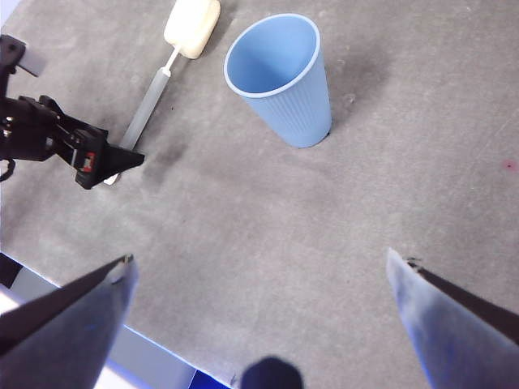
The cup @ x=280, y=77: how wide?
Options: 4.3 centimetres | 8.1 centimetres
8.1 centimetres
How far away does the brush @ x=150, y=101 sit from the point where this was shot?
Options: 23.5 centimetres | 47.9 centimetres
47.9 centimetres
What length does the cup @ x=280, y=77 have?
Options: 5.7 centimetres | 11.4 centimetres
11.4 centimetres
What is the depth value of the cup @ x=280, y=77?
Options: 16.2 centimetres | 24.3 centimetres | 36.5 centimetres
36.5 centimetres
